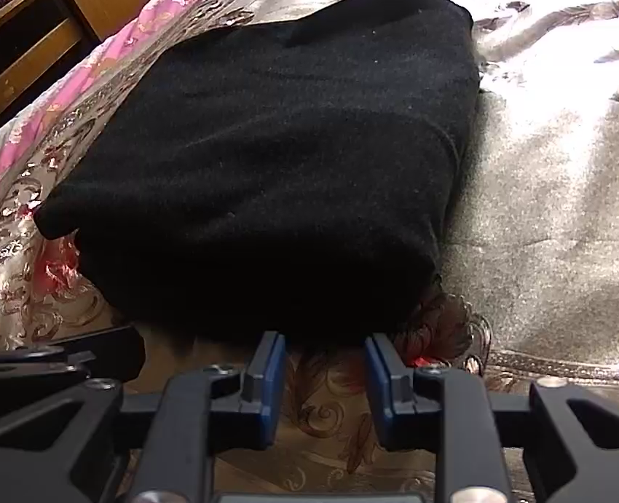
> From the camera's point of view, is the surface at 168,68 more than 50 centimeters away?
no
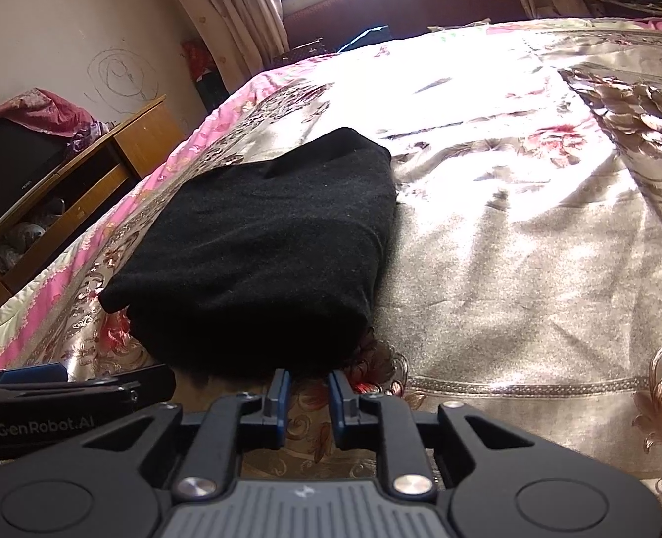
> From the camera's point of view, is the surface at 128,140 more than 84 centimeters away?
yes
